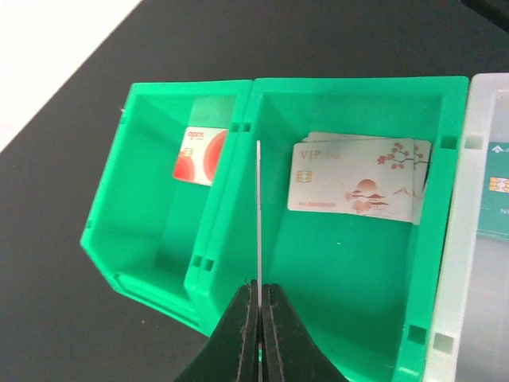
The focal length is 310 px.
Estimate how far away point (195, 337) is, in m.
0.27
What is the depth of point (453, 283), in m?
0.13
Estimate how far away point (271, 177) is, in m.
0.23
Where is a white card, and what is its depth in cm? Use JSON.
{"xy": [342, 177], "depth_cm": 22.5}
